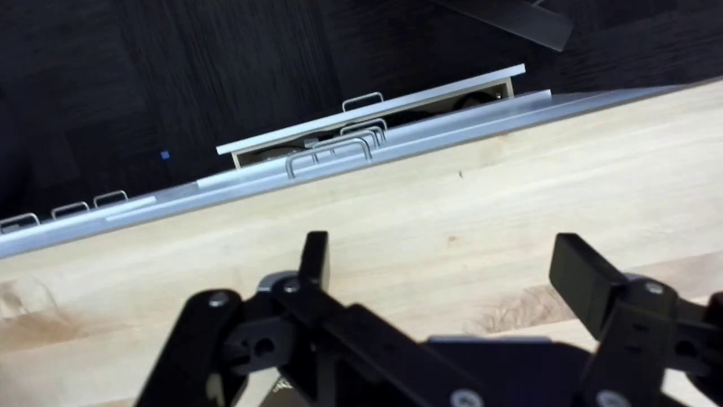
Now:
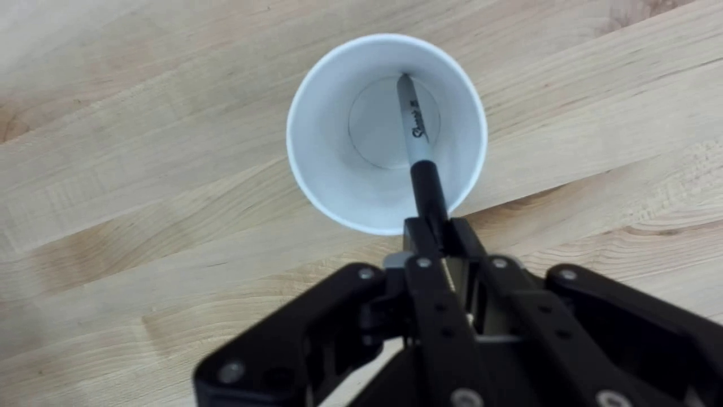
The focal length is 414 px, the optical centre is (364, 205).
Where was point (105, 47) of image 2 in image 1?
[149, 299]
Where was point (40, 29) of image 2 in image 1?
[107, 282]
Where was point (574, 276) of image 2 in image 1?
on the gripper
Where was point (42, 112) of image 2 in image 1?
[99, 328]
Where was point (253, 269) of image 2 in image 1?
out of view
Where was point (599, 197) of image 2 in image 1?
out of view
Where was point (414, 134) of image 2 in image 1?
out of view
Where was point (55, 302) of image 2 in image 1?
out of view
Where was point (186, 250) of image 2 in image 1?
out of view
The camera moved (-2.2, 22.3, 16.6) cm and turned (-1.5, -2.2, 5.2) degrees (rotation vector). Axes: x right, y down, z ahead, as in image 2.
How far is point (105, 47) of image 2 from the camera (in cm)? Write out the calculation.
In image 1: (149, 299)
Lens distortion: small
With the camera's turn undone = (149, 299) rotated by (1.5, 2.2, -5.2) degrees = (179, 304)
Shift in y = 304 - 47 = 257 px
Pixels from centre = 304 - 205 = 99 px
Depth = (focal length * move down - pixels from centre * move ahead) / shift = (414 * 22.3 - 99 * 16.6) / 257 = (9232.2 - 1643.4) / 257 = 7588.8 / 257 = 29.5 cm
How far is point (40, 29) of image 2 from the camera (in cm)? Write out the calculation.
In image 1: (107, 282)
Lens distortion: small
With the camera's turn undone = (107, 282) rotated by (1.5, 2.2, -5.2) degrees = (137, 291)
Shift in y = 291 - 29 = 262 px
Pixels from centre = 291 - 205 = 86 px
Depth = (focal length * move down - pixels from centre * move ahead) / shift = (414 * 22.3 - 86 * 16.6) / 262 = (9232.2 - 1427.6) / 262 = 7804.6 / 262 = 29.8 cm
